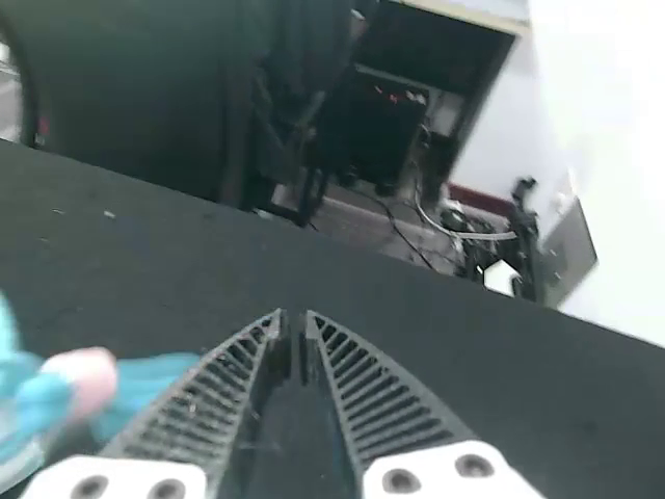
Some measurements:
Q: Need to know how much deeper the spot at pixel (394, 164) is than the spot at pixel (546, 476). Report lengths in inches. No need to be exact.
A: roughly 46 inches
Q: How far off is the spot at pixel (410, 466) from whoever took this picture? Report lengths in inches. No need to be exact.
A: roughly 3 inches
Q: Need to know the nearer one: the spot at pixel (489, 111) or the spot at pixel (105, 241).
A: the spot at pixel (105, 241)
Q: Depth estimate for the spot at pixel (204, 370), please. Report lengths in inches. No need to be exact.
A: roughly 4 inches
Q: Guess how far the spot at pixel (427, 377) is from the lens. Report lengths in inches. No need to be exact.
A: roughly 13 inches
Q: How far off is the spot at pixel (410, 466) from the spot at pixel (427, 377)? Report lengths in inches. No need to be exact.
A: roughly 11 inches
